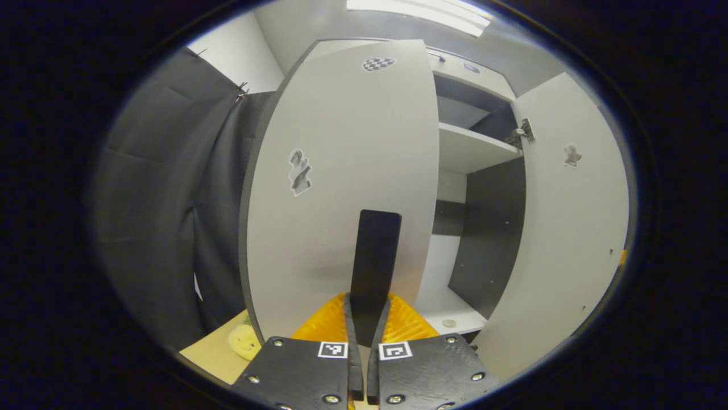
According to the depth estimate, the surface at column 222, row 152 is 61.2 cm from the camera.
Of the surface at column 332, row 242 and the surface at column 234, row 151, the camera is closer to the surface at column 332, row 242.
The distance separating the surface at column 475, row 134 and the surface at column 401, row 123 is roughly 13.4 cm.
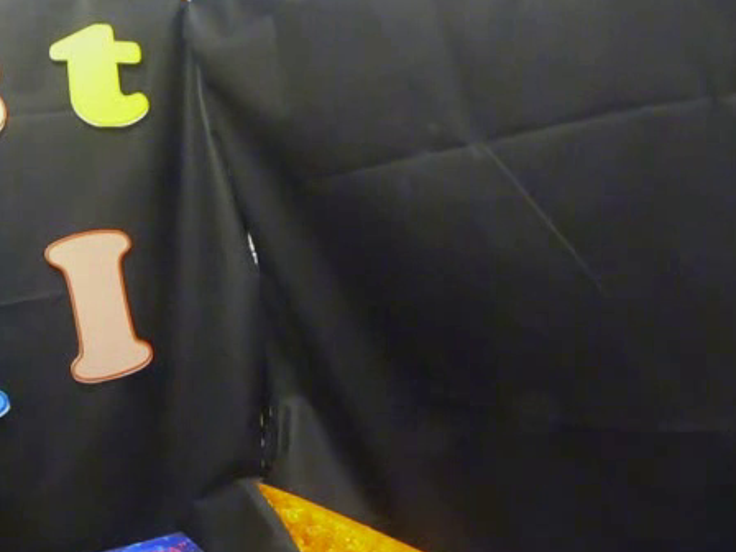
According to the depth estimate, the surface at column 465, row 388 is 71.1 cm from the camera.
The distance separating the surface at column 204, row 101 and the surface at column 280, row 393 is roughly 70.0 cm.
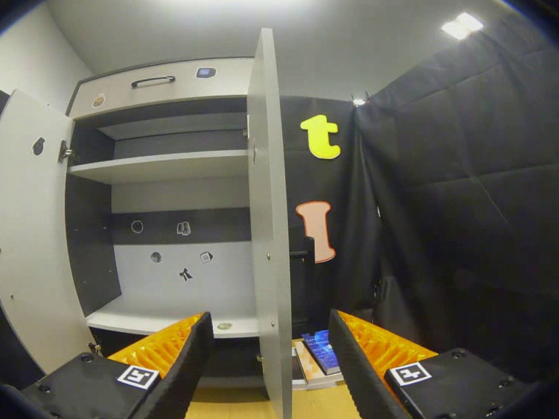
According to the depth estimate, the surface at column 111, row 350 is 45.6 cm from the camera.
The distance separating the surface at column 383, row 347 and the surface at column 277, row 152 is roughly 20.0 cm.
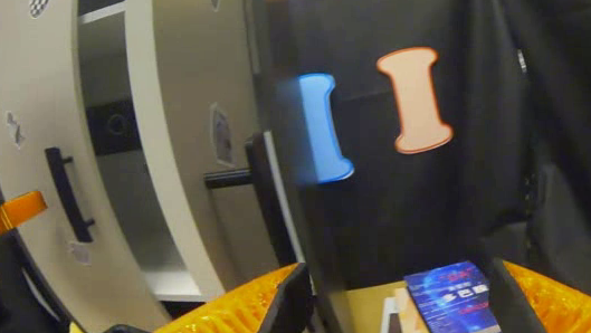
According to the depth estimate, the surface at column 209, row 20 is 22.6 cm from the camera.
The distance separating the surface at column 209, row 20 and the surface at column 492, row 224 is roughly 98.5 cm.
